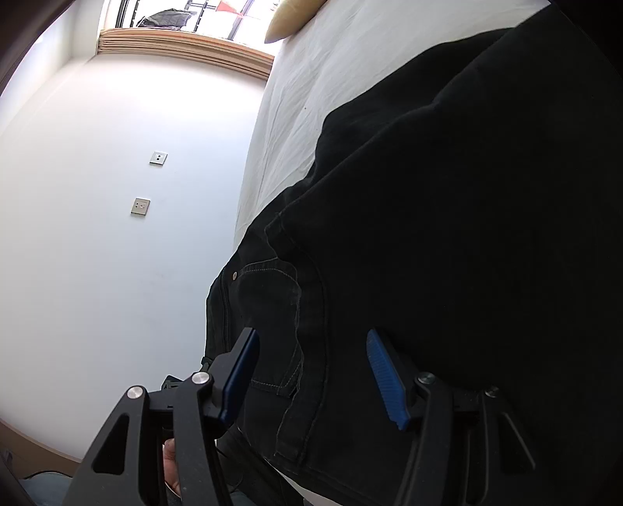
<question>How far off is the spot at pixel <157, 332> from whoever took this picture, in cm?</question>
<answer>In camera coordinates, the spot at pixel <157, 332> has a depth of 94.1 cm.</answer>
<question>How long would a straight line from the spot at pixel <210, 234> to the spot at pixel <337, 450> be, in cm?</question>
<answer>The straight-line distance between the spot at pixel <210, 234> and the spot at pixel <337, 450> is 123.8 cm.</answer>
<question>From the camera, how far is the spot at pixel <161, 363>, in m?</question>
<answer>The camera is separated from the spot at pixel <161, 363> by 0.913 m.</answer>
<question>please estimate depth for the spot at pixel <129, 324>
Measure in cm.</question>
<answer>The spot at pixel <129, 324> is at a depth of 86.8 cm.</answer>
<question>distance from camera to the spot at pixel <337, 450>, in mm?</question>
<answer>From the viewpoint of this photo, the spot at pixel <337, 450> is 125 mm away.</answer>
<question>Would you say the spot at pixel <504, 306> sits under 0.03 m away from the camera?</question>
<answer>no</answer>
